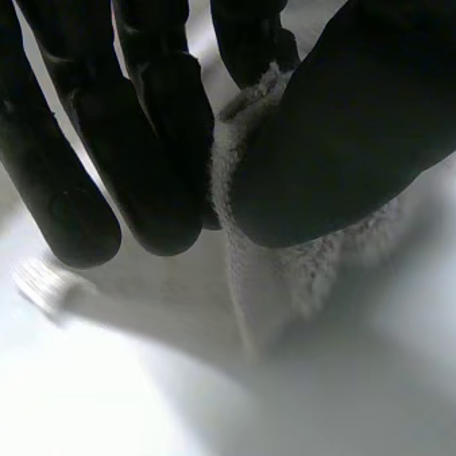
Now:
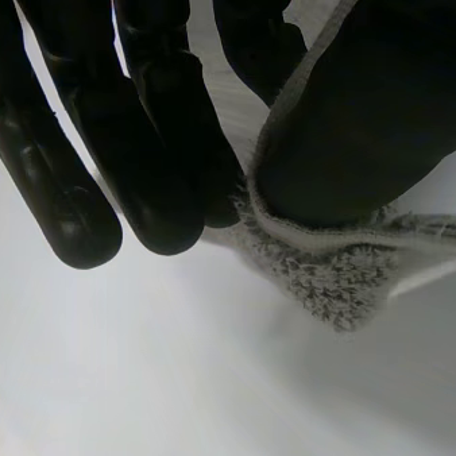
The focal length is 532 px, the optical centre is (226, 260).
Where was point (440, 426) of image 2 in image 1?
out of view
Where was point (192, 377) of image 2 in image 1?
out of view
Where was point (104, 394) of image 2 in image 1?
out of view
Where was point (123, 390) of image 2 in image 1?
out of view
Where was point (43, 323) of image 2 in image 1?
out of view
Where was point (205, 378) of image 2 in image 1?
out of view
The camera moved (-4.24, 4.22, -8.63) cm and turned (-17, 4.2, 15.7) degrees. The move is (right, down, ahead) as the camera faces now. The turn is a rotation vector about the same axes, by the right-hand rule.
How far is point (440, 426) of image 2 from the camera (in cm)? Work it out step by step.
In image 1: out of view, so can't triangulate
Depth ≈ 23.1 cm
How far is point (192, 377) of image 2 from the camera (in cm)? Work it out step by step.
In image 1: out of view, so can't triangulate
Depth ≈ 33.2 cm
